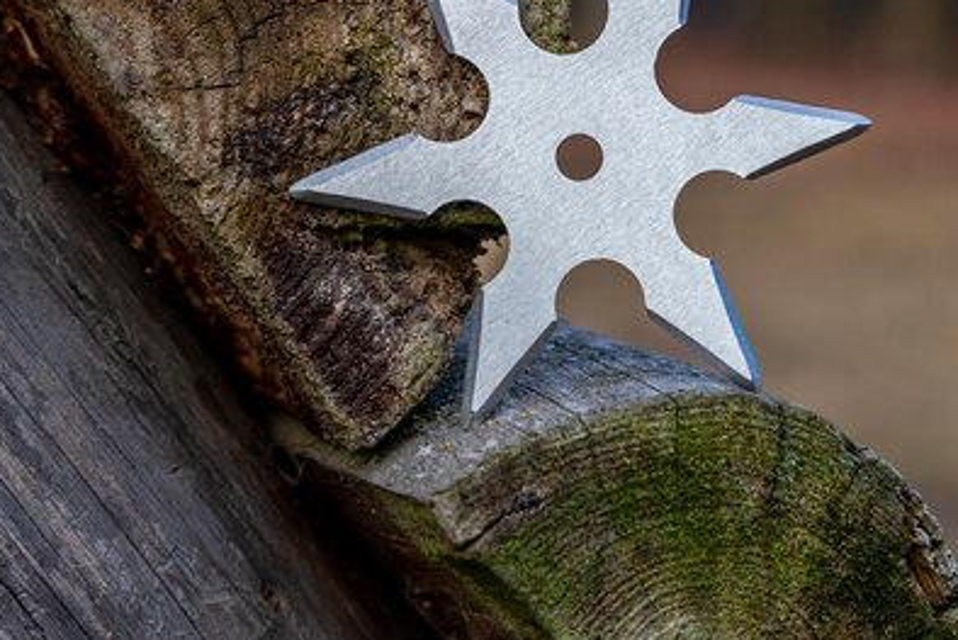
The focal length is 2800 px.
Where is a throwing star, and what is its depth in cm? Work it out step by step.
Pixel: (599, 115)
Edges: (434, 18), (730, 300)
Apparent size = √((730 - 434)² + (300 - 18)²) = 409 px
Physical size ≈ 7.0 cm
Distance from the camera = focal length × physical size / apparent size = 2800 × 7.0 / 409 = 47.9 cm
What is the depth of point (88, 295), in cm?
47.9
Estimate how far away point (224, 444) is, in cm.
48.2
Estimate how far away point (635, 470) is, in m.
0.473
